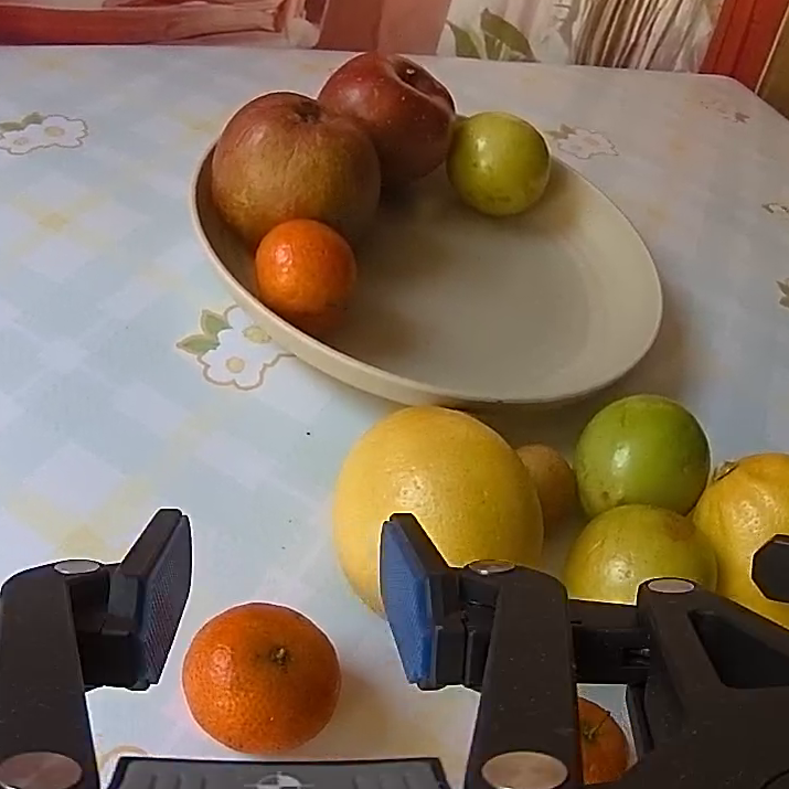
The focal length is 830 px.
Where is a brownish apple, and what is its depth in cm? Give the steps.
Position in the image: (287, 158)
Edge pixels: (211, 174), (377, 160)
Size in pixels = √((377 − 211)² + (174 − 160)²) = 167 px
True size ≈ 6.2 cm
Depth = focal length × true size / size in pixels = 830 × 6.2 / 167 = 30.8 cm
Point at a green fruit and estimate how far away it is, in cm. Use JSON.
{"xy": [642, 447], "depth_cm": 23.1}
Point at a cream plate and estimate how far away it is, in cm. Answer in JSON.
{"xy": [532, 308], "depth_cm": 32.6}
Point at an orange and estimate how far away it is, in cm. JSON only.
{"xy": [256, 676], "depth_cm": 17.5}
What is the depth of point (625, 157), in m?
0.458
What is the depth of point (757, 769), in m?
0.054
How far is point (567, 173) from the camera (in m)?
0.372
